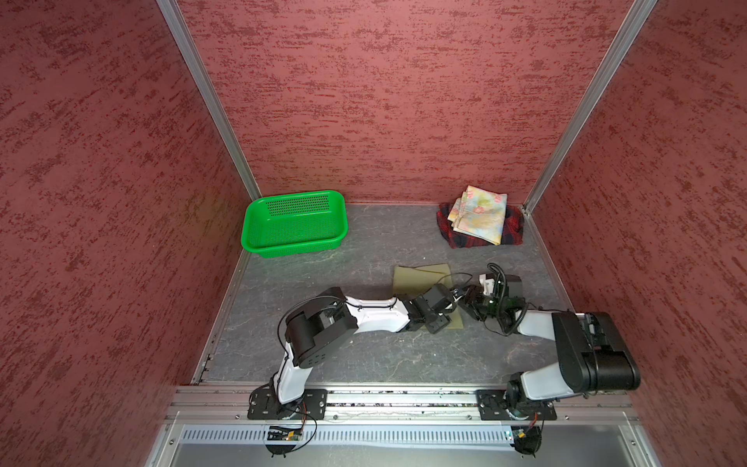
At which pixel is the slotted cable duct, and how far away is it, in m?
(502, 434), 0.718 m
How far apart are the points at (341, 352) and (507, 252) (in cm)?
70.9
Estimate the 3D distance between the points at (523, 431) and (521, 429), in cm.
1.2
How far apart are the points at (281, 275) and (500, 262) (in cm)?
81.1
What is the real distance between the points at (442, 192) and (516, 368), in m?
0.71
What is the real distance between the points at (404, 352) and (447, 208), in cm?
59.1
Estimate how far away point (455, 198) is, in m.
1.21
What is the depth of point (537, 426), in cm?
73.1
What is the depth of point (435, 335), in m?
0.88
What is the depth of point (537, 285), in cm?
100.3
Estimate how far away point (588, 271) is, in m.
0.92
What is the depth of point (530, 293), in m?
0.98
